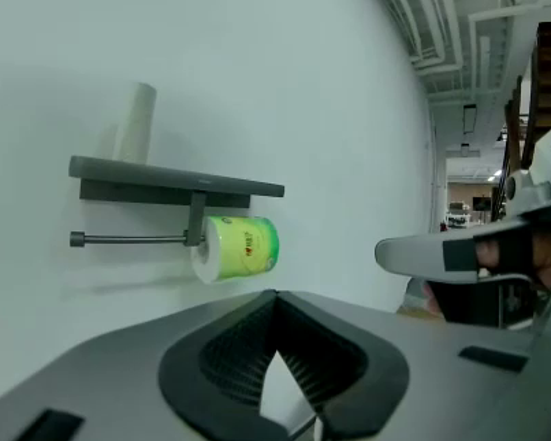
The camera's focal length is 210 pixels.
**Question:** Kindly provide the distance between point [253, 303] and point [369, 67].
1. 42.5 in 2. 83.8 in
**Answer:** 1

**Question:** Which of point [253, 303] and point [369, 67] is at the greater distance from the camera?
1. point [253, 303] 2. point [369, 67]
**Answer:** 2

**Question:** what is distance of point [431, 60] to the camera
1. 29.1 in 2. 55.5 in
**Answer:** 2

